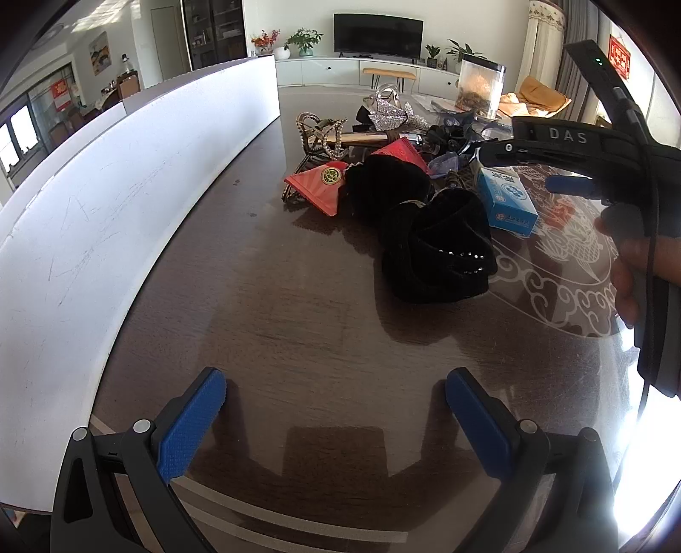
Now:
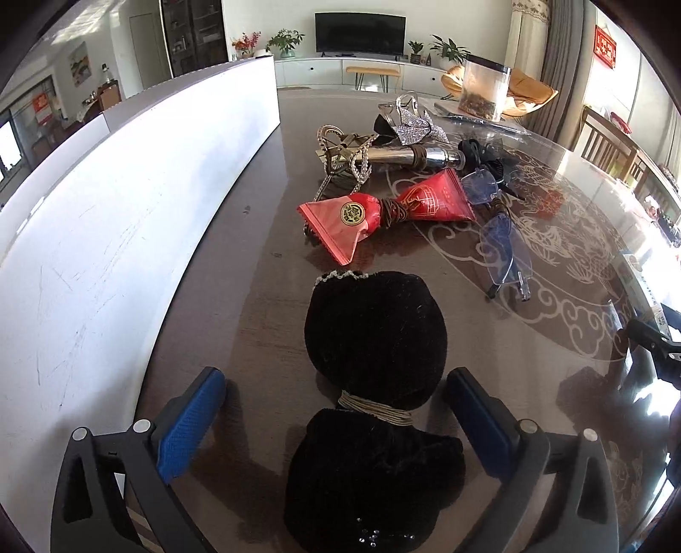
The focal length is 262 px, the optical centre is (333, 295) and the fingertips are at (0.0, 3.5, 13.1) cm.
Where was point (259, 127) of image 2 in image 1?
[257, 117]
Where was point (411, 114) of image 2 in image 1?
[390, 105]
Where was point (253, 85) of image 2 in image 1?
[253, 81]
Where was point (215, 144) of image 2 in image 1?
[213, 129]
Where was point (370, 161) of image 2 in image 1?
[348, 144]
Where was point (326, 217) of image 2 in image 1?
[309, 183]
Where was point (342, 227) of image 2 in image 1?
[324, 188]
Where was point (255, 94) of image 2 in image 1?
[254, 88]
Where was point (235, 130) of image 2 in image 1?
[231, 119]
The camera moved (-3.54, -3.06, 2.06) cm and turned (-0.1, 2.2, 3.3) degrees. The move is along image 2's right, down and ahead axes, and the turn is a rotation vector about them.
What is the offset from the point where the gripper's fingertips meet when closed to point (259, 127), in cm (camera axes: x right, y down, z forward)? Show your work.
Same point in image 1: (257, 117)
Lens distortion: too large to triangulate
Estimated depth ~ 23.4 cm
Right of the camera ~ -8.0 cm
Down from the camera ~ -18.2 cm
Offset = (right, down, depth) - fingertips = (-8.0, -18.2, 23.4) - (0.0, 3.5, 13.1) = (-8.0, -21.7, 10.3) cm
Would closing now pinch that exact spot? no
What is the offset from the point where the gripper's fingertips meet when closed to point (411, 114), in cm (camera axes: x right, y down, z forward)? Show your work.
Same point in image 1: (390, 105)
Lens distortion: too large to triangulate
Estimated depth ~ 19.4 cm
Right of the camera ~ 7.3 cm
Down from the camera ~ -16.9 cm
Offset = (right, down, depth) - fingertips = (7.3, -16.9, 19.4) - (0.0, 3.5, 13.1) = (7.3, -20.4, 6.3) cm
Would closing now pinch that exact spot? no
